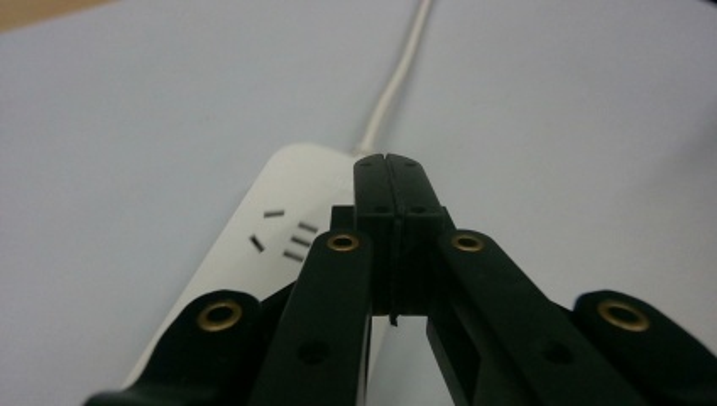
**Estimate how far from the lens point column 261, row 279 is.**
0.13 meters.

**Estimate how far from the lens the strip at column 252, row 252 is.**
0.14 meters.

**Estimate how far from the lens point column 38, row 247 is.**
0.16 meters.

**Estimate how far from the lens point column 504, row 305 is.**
0.06 meters.

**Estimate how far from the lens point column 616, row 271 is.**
0.18 meters.

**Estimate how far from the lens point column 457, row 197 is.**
0.20 meters.

